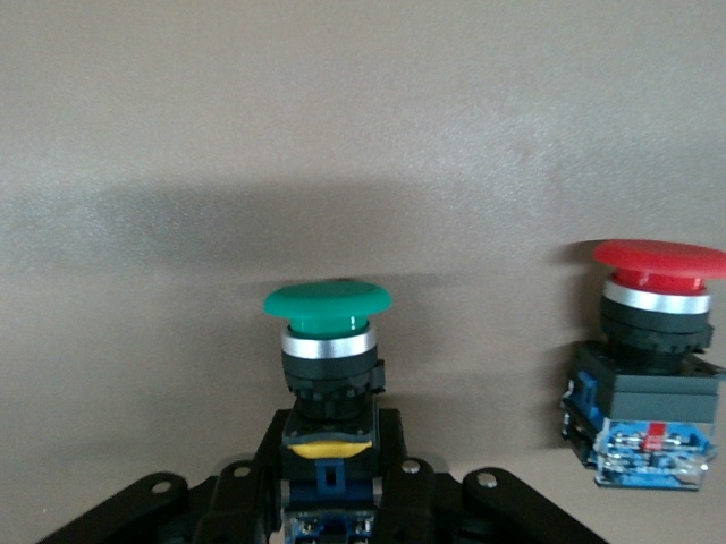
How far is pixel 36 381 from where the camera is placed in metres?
0.17

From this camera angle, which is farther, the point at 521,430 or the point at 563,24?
the point at 521,430

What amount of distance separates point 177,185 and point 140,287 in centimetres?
4.1

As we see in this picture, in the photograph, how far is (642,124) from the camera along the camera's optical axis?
147 mm

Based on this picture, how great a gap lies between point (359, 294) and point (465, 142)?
6.4cm

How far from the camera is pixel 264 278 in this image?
16.0 centimetres

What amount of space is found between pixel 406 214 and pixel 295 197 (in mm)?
40

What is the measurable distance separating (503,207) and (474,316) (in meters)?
0.04

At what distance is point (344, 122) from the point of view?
0.15 metres

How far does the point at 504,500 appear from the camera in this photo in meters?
0.10

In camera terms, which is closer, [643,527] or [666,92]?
[666,92]

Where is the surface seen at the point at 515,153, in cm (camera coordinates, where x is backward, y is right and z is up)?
(-15.0, 5.1, 4.1)

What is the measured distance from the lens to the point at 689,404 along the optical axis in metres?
0.14

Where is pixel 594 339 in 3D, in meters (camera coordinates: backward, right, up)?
(-0.160, 0.084, -0.024)

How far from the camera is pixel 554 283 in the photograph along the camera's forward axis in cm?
15.7

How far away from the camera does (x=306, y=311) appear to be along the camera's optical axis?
132mm
